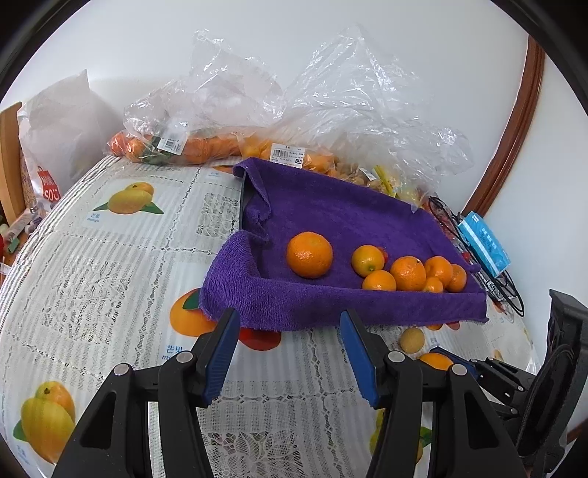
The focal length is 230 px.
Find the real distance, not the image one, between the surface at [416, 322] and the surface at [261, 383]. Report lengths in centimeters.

16.2

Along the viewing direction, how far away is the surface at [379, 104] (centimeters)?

18.5

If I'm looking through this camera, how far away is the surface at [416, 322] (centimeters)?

19.6

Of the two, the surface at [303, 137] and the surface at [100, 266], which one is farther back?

surface at [303, 137]

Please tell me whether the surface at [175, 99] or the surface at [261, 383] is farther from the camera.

surface at [175, 99]

